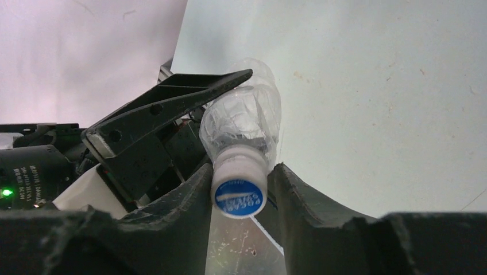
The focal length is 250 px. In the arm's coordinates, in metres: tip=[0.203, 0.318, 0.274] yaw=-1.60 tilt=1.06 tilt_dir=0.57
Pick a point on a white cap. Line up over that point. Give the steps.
White cap: at (239, 185)
Spot straight below the gripper: (384, 138)
Gap right in the image ≈ 0.020 m (measured in the arm's xy plane; from this camera angle, the point appears left of the landing spot)
Gap up in the image ≈ -0.003 m
Image right, in the arm's axes = (cos(yaw), sin(yaw)) = (cos(-1.60), sin(-1.60)) = (-0.029, -1.000)
Image up, in the arm's axes = (-sin(yaw), cos(yaw)) = (1.000, -0.029)
Move = gap right * image right + gap up * image up = 0.020 * (-0.029, -1.000) + (-0.003) * (1.000, -0.029) = (-0.004, -0.020) m
Goal = tip + move = (0.203, 0.318) + (-0.004, -0.020) = (0.199, 0.298) m
Length of the move = sqrt((-0.004)^2 + (-0.020)^2) = 0.02040 m
Already lined up (within 0.02 m)? 0.02040 >= 0.02, so no
